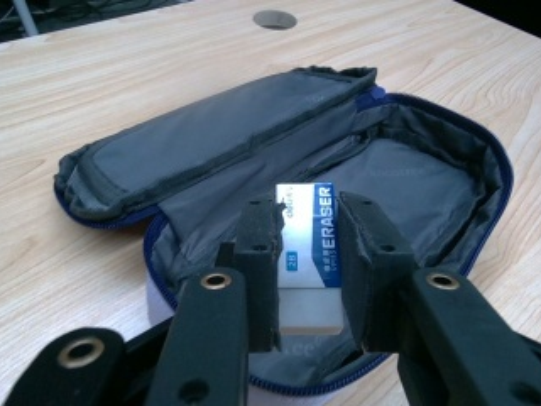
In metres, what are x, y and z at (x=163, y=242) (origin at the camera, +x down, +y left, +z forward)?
(0.020, 0.054, 0.183)

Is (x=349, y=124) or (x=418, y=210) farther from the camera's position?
(x=349, y=124)

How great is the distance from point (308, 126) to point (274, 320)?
6.59 inches

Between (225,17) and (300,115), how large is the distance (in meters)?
0.25

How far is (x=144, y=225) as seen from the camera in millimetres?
219

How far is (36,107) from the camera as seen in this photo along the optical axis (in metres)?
0.28

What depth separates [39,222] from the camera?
215 mm

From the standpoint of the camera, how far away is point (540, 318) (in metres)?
0.20

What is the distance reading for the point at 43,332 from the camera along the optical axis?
0.17 m

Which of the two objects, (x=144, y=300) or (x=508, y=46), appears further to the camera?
(x=508, y=46)

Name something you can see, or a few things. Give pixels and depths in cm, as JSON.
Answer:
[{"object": "open grey pencil case", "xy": [421, 188], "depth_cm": 24.0}, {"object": "white eraser", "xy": [310, 246], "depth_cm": 10.4}]

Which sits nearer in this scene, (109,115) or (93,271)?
(93,271)

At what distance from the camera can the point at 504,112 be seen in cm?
32.8

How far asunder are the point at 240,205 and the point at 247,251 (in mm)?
143

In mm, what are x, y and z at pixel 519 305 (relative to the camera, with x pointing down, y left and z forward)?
(58, -141, 205)

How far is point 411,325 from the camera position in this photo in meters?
0.07

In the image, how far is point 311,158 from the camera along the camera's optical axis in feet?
0.80

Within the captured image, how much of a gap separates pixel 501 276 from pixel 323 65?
9.48 inches
